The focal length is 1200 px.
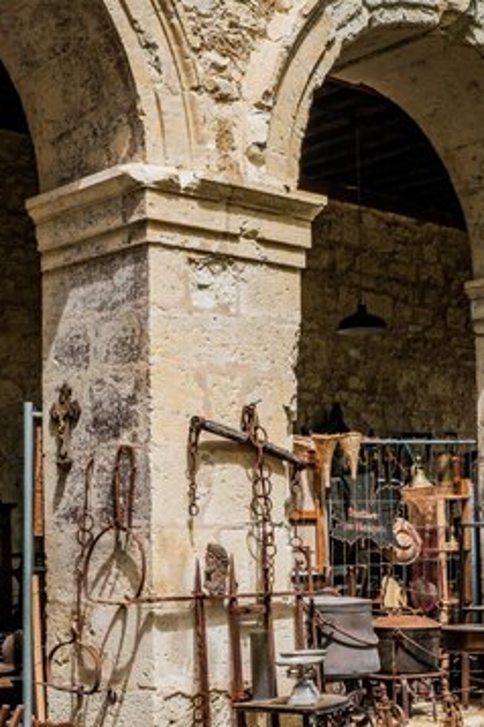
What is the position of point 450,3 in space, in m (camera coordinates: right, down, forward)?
(1.02, -1.75, 5.97)

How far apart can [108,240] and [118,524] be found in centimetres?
114

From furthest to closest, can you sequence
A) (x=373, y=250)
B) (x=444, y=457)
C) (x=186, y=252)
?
(x=373, y=250) → (x=444, y=457) → (x=186, y=252)

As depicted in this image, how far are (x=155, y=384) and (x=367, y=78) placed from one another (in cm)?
278

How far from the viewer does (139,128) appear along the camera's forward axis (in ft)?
15.7

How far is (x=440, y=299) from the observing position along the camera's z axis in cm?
1202

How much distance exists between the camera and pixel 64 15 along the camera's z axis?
4894 mm

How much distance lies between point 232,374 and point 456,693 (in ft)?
8.46

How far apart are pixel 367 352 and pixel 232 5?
6.47 m

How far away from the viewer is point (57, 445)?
198 inches

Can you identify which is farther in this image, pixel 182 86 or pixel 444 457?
pixel 444 457

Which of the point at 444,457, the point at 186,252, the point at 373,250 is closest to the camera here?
the point at 186,252

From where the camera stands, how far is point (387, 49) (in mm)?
6253

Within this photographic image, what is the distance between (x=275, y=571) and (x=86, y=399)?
1.06 metres

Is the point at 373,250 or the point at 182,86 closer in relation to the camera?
the point at 182,86

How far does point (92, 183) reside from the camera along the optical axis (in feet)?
15.9

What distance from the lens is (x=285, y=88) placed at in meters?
5.18

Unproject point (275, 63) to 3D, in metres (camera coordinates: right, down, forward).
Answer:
(0.14, -1.26, 5.14)

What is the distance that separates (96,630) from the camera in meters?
4.75

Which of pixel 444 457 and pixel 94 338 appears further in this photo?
pixel 444 457

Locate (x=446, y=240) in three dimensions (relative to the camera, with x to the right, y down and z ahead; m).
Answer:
(2.08, -1.25, 12.24)

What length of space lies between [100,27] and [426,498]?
13.0 ft

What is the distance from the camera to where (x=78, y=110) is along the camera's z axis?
505 cm
